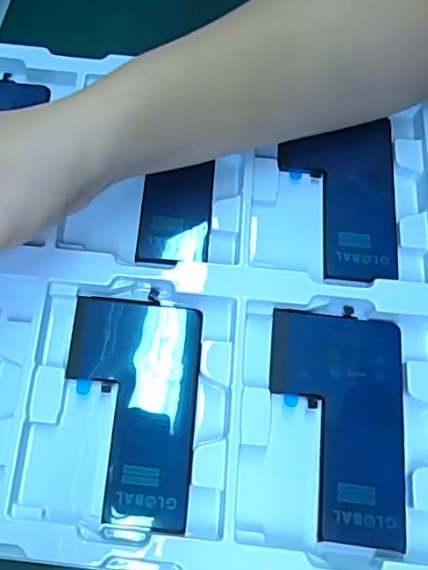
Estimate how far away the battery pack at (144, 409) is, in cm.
26.9
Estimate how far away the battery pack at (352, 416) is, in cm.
26.6
